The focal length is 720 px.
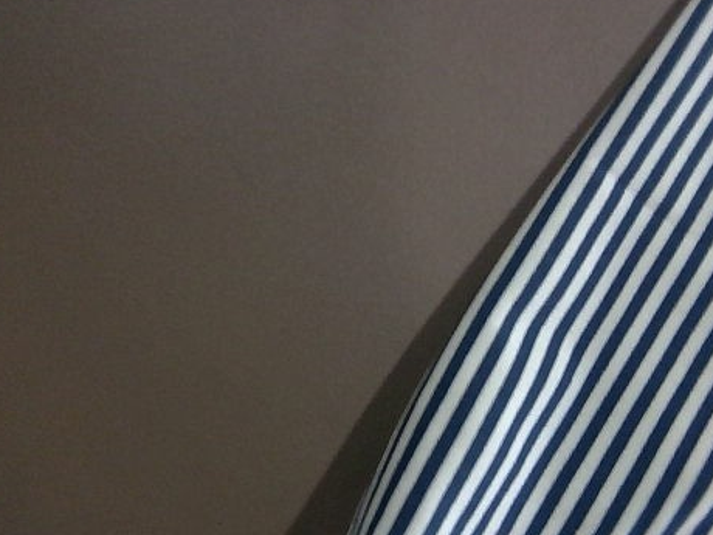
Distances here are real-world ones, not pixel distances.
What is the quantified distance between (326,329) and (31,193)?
0.08 meters

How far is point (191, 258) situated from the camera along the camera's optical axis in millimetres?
177

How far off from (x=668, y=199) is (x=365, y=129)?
0.08 meters

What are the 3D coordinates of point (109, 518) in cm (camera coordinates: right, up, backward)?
(-5.8, -5.9, -16.7)

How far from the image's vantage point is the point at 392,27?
186 mm

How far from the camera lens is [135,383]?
17.2 centimetres

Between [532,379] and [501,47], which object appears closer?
[532,379]

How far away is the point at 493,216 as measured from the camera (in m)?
0.18

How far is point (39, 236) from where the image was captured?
17.7cm

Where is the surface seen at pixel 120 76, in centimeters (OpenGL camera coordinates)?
(-6.0, 4.8, -18.4)

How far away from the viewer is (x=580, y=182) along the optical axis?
177 mm

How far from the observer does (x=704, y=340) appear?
170 mm

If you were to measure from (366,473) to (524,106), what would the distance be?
99 millimetres

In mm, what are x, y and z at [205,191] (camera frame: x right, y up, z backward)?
(-38, 19, -180)

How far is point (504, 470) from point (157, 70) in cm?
13.0

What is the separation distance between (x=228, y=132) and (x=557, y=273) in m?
0.09

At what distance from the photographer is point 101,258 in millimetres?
177

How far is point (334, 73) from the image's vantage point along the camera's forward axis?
0.605 ft

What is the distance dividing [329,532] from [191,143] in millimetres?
101
